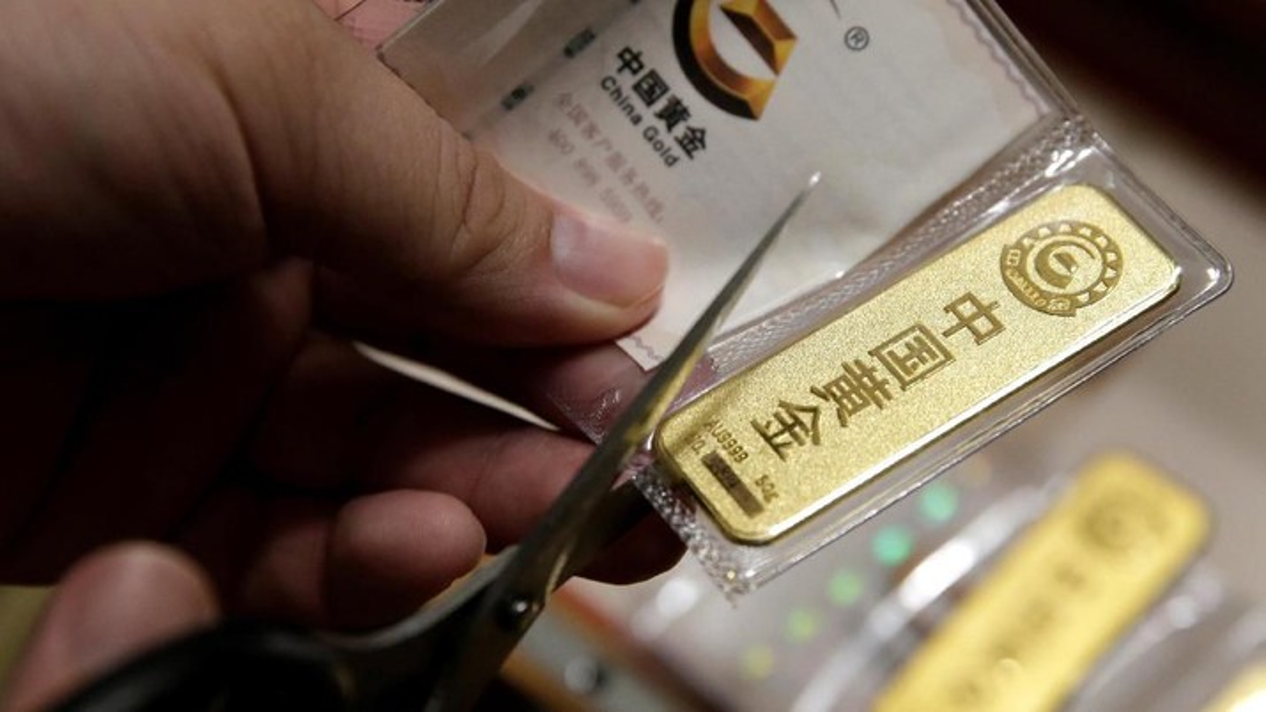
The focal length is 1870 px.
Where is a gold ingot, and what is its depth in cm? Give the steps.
Location: (914, 363)
Edges: (694, 487), (1141, 232)
Span in pixels = √((1141 − 694)² + (487 − 232)²) = 515 px
Actual span ≈ 5.4 cm
Depth = focal length × actual span / span in pixels = 1870 × 5.4 / 515 = 19.6 cm
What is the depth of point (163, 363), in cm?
23.0
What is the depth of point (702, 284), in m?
0.209
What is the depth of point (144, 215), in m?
0.194
